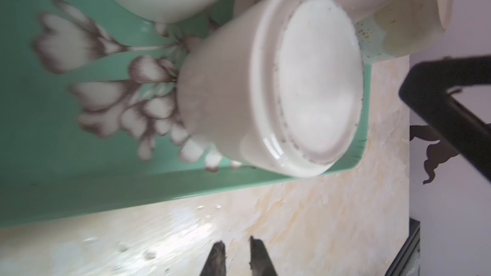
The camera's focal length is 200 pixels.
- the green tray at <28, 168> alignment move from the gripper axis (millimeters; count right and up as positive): (-98, 34)
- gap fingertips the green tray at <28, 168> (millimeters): 105
